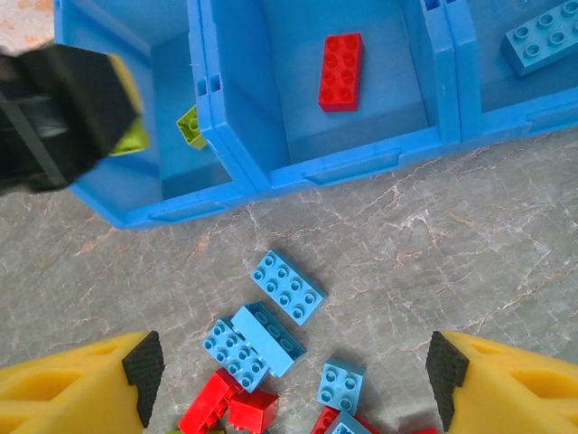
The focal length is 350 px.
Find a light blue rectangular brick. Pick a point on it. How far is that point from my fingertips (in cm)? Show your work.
Where the fingertips would meet: at (294, 347), depth ≈ 9.3 cm
Light blue rectangular brick: at (546, 38), depth ≈ 25.3 cm
Ahead = object depth − fingertip depth = 25.3 − 9.3 = 16.0 cm
Right of the fingertips ≈ 18.3 cm
Down from the fingertips ≈ -16.2 cm
Straight-line distance = √(ahead² + right² + down²) = √(16.0² + 18.3² + (-16.2)²) = 29.2 cm
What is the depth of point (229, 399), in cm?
30.2
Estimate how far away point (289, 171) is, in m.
0.276
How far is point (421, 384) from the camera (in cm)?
27.5
